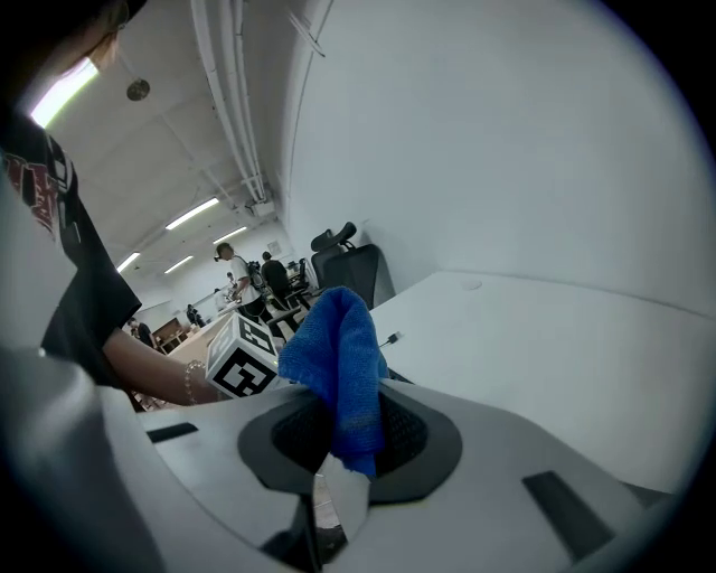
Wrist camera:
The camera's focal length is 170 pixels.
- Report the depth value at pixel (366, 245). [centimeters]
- ~100.2 centimeters
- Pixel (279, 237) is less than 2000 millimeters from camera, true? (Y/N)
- N
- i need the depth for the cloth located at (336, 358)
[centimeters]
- ~9.1 centimeters
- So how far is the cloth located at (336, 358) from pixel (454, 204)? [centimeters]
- ~56.5 centimeters
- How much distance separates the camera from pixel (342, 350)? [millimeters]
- ~92 millimeters
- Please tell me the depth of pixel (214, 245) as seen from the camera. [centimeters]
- ~358.8 centimeters
